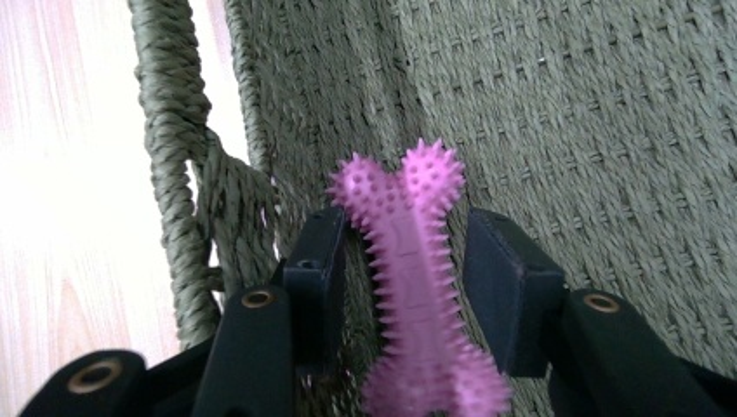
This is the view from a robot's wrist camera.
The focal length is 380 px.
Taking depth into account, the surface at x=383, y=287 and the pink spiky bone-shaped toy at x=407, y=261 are 1.6 centimetres apart.
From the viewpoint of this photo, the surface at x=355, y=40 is 19.5 centimetres away.
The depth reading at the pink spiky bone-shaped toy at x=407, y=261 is 15.4 centimetres.
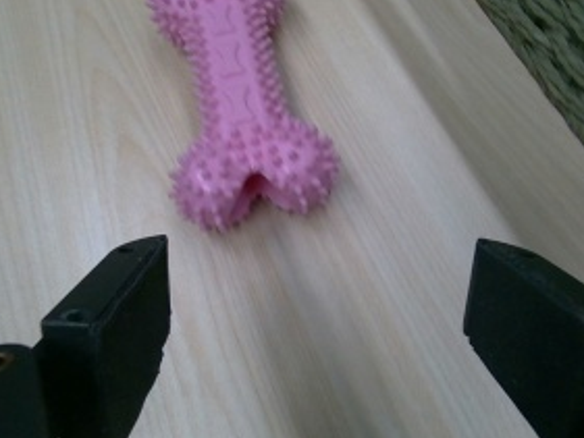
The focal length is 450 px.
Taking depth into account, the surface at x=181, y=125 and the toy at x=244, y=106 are 4.3 centimetres apart.
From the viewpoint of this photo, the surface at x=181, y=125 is 19.0 centimetres away.
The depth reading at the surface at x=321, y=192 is 15.6 centimetres.
